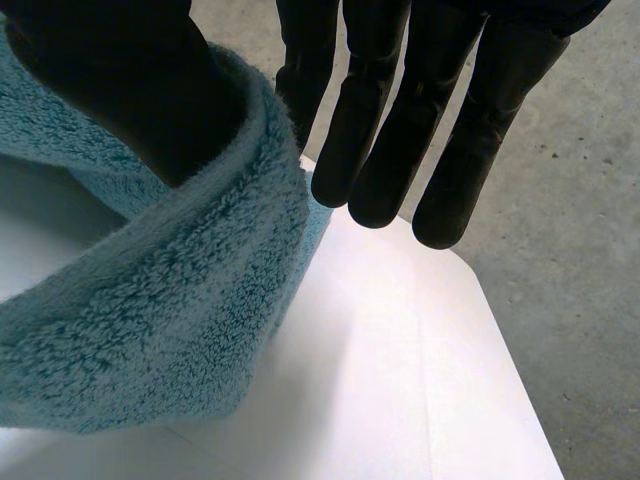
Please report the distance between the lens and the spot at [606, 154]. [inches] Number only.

22.7

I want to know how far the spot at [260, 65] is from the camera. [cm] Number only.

62.6

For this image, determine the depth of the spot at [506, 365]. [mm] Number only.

397

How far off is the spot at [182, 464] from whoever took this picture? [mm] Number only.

148

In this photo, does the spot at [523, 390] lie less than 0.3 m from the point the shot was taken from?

No.

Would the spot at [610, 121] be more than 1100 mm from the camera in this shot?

No.

